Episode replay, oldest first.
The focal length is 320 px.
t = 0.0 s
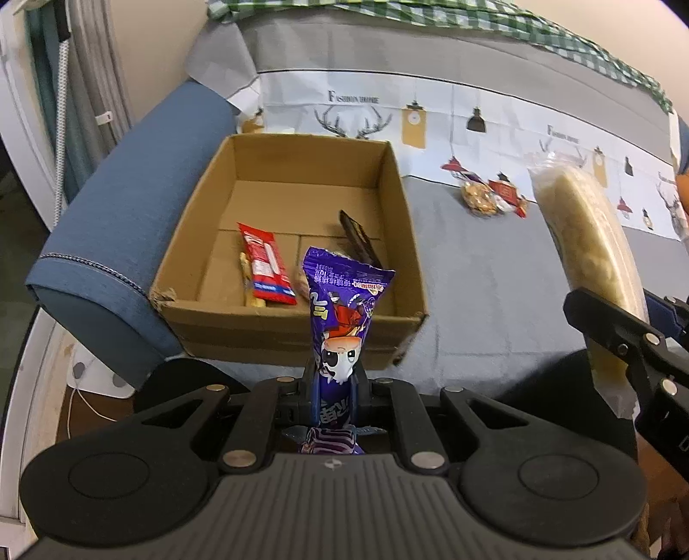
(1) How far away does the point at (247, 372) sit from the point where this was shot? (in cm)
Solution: Looks like 38.6 cm.
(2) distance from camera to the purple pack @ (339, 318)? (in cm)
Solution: The purple pack @ (339, 318) sits about 12.7 cm away.
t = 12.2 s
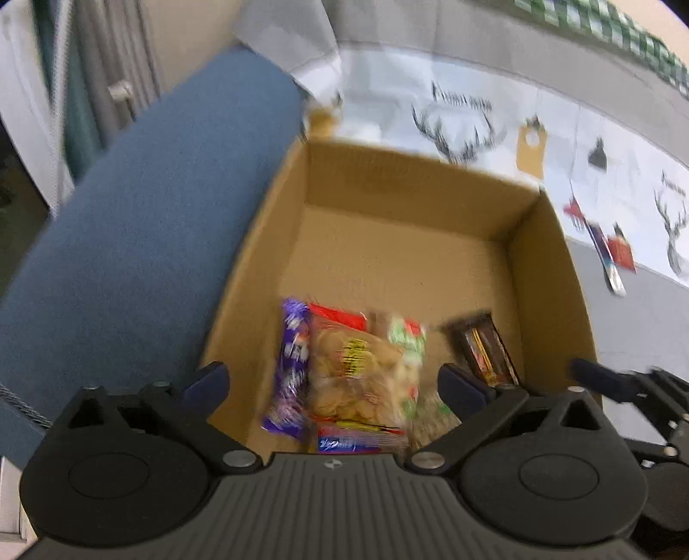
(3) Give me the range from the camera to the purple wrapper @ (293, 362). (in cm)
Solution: 25.1 cm.
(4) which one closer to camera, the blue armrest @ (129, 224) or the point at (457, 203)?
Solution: the blue armrest @ (129, 224)
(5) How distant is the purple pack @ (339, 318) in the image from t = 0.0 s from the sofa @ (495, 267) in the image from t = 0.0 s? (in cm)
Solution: Best guess: 47.5 cm.
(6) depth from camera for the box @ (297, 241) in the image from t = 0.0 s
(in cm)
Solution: It's roughly 47.9 cm from the lens.
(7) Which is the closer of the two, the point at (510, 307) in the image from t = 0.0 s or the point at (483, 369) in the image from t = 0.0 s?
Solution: The closer one is the point at (483, 369) in the image from t = 0.0 s.
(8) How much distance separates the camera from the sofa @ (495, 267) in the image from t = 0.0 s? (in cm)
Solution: 51.0 cm.
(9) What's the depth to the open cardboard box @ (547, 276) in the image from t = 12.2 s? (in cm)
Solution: The camera is 27.0 cm from the open cardboard box @ (547, 276) in the image from t = 12.2 s.
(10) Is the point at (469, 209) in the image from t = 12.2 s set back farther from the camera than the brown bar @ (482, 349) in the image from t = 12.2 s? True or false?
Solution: True
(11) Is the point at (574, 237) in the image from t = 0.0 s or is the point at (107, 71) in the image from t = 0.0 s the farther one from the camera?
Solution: Farther: the point at (107, 71) in the image from t = 0.0 s
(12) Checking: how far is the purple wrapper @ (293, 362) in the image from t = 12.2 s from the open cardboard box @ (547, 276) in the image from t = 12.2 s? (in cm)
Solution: Roughly 25.7 cm.
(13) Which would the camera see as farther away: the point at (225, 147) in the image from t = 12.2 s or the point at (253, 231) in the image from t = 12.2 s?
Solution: The farther one is the point at (225, 147) in the image from t = 12.2 s.
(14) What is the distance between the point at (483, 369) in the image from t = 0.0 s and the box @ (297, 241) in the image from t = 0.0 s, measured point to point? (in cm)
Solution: Close to 33.0 cm.
